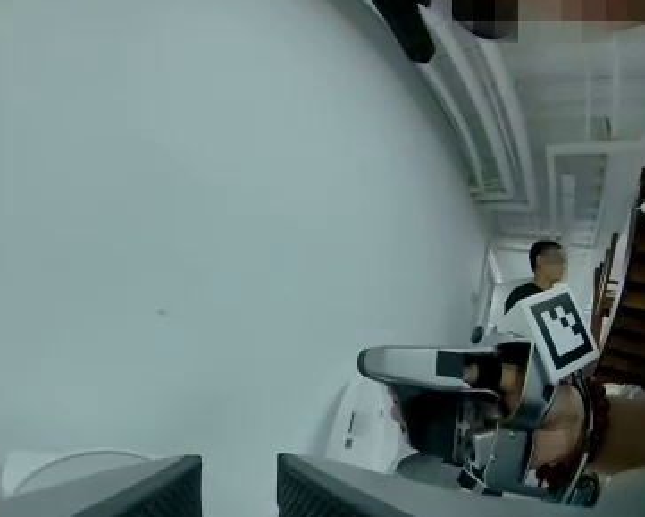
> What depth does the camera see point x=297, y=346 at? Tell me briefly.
Maybe 87.4 cm.
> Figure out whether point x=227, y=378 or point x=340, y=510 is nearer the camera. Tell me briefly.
It's point x=340, y=510.
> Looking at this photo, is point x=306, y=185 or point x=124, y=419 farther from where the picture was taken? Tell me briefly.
Looks like point x=306, y=185.
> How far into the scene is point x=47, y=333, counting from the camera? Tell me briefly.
Its depth is about 35.7 cm.
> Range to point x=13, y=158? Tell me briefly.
Somewhere near 32.7 cm.
